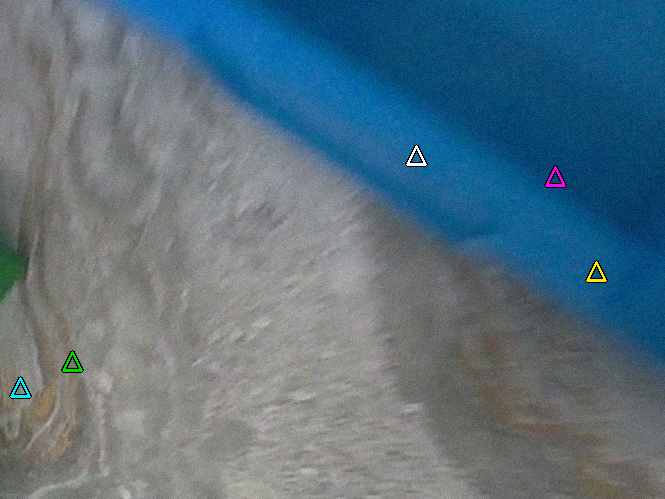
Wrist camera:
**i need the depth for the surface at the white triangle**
15.0 cm

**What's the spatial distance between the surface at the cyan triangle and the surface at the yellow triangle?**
16.3 cm

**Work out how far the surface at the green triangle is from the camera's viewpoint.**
21.4 cm

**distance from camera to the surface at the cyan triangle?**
21.6 cm

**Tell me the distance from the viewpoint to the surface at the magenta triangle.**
19.8 cm

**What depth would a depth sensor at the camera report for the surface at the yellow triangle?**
14.2 cm

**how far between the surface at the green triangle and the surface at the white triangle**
12.2 cm

